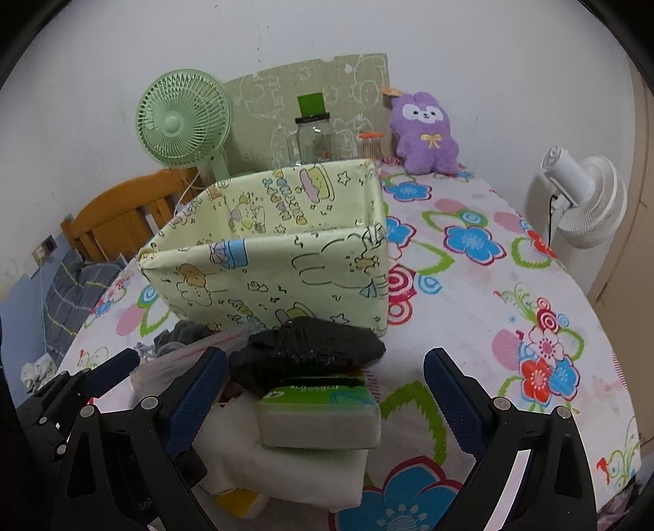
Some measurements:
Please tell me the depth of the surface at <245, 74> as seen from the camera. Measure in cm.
about 44.4 cm
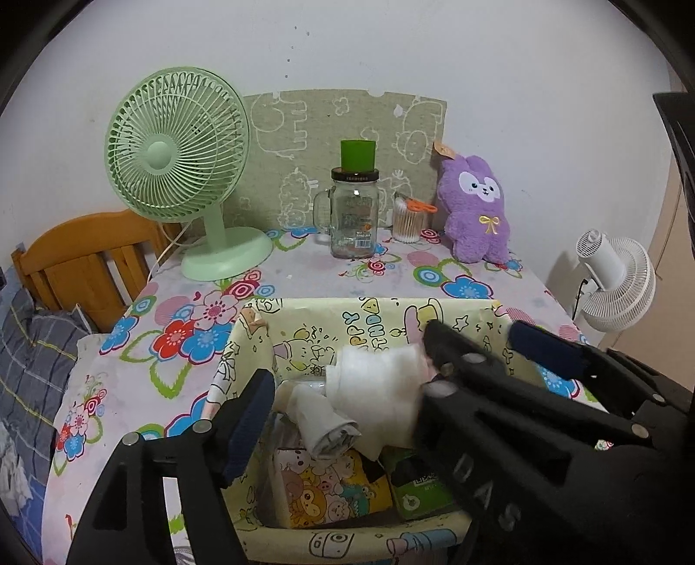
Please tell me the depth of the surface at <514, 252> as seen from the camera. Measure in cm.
about 60.0 cm
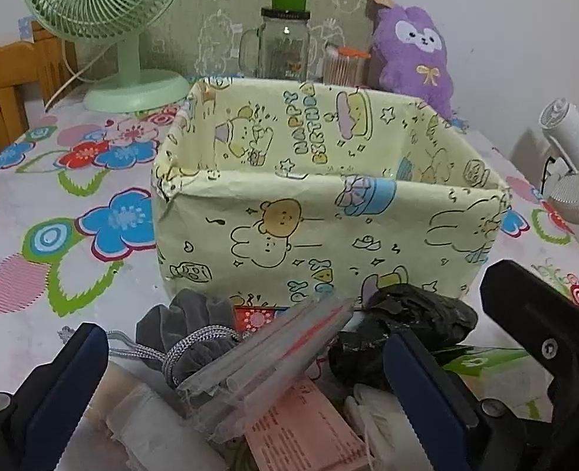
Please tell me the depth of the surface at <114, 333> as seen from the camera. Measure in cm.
about 18.3 cm
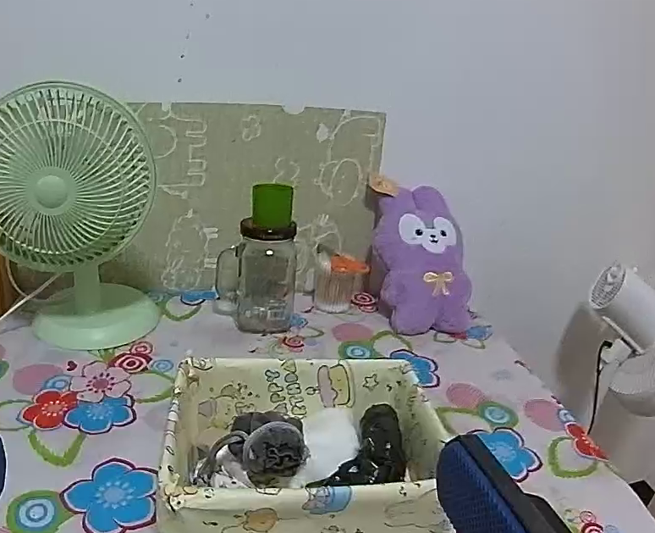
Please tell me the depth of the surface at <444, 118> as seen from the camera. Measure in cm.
about 77.5 cm
